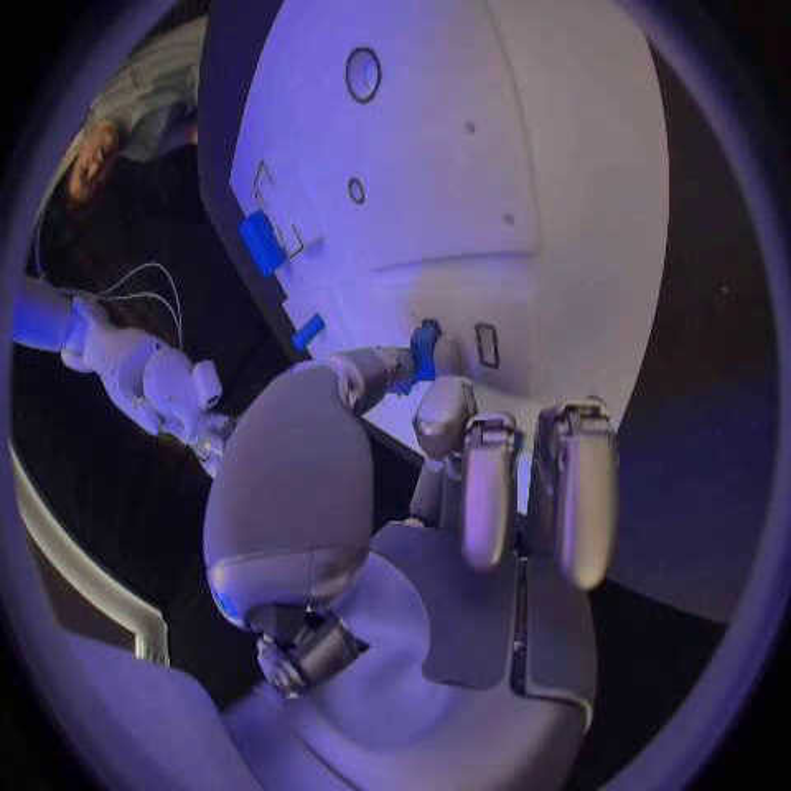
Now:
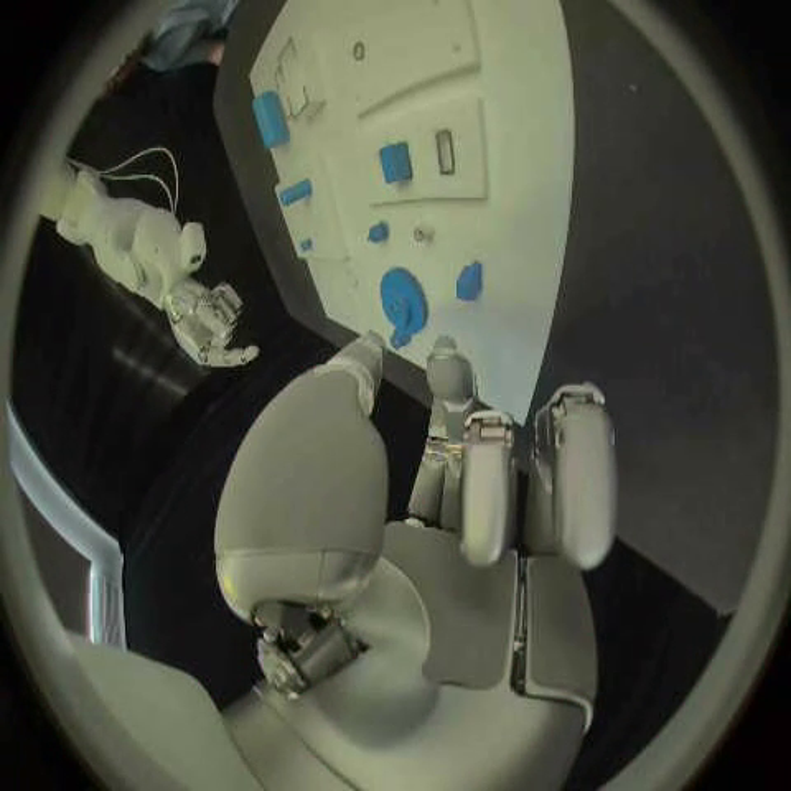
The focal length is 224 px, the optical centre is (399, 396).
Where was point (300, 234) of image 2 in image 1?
[319, 353]
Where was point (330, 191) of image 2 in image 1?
[347, 331]
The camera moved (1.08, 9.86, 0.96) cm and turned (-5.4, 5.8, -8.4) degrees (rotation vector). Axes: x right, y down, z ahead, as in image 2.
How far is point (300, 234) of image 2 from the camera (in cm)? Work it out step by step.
Match in image 1: (319, 353)
Lens distortion: too large to triangulate
Depth by eye ≈ 28.9 cm
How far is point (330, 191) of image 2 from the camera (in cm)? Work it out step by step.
Match in image 1: (347, 331)
Lens distortion: too large to triangulate
Depth by eye ≈ 20.2 cm
